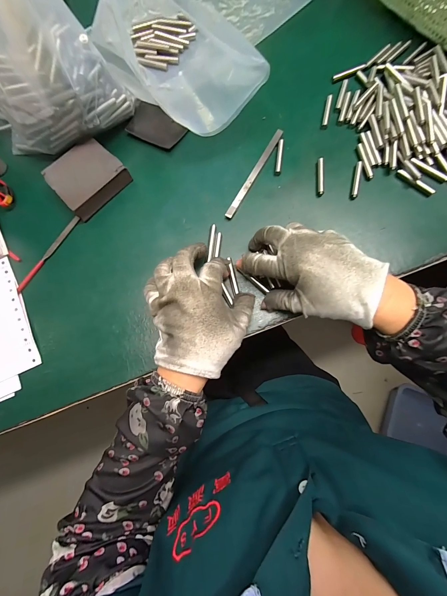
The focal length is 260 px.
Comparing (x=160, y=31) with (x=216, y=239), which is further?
(x=160, y=31)

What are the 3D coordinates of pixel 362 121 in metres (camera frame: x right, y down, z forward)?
(0.179, -0.227, 0.334)

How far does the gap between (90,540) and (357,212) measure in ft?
1.371

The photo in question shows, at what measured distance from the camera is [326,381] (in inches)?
18.58

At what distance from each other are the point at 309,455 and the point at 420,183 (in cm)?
33.4

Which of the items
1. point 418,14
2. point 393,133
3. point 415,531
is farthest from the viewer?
point 418,14

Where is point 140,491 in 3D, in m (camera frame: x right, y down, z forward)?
(-0.073, 0.171, 0.228)

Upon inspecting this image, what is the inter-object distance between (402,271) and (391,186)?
11.1cm

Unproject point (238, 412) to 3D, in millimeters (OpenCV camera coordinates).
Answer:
(22, 167, 377)

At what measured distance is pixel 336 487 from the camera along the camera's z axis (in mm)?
197

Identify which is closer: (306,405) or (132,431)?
(132,431)

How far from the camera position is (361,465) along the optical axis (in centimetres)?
20.4

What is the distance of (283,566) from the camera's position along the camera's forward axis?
0.472ft

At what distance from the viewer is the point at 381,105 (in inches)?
12.99

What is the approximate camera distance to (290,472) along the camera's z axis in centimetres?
21.7

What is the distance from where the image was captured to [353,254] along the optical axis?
237mm

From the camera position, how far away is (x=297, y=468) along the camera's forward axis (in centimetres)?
22.0

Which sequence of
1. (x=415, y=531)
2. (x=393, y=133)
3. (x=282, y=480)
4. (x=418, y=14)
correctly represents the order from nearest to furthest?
(x=415, y=531) → (x=282, y=480) → (x=393, y=133) → (x=418, y=14)

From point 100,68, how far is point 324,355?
42.89 inches

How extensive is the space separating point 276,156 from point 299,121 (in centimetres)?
6.5

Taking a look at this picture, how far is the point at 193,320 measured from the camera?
23.8cm

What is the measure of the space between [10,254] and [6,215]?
0.182 feet

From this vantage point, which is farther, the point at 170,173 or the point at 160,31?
the point at 160,31
